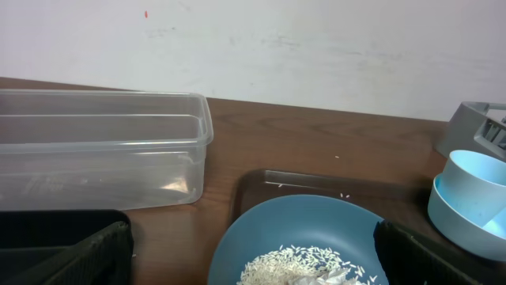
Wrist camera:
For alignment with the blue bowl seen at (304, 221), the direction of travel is right.
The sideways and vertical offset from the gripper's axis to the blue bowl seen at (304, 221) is 5.9 centimeters to the right and 14.4 centimeters down.
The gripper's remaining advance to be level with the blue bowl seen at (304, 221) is 16.0 centimeters.
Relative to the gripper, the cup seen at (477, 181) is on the right.
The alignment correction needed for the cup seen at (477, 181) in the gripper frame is 24.7 centimeters to the right and 9.1 centimeters down.
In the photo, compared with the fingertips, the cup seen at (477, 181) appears higher.
